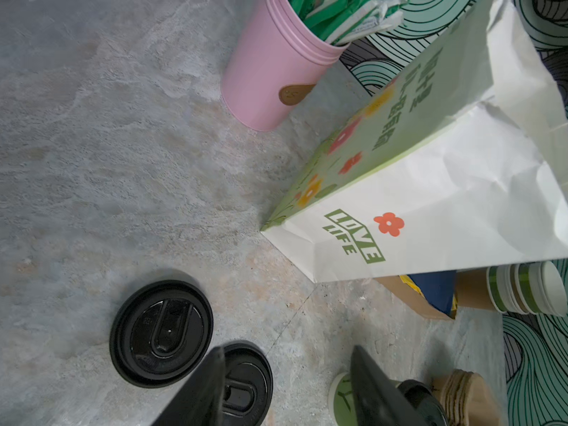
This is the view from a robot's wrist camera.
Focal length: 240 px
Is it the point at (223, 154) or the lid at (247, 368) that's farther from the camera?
The point at (223, 154)
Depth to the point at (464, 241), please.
0.175 m
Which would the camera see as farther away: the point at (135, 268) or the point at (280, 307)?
The point at (280, 307)
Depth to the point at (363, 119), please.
0.287 m
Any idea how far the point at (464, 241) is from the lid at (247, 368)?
0.235 m
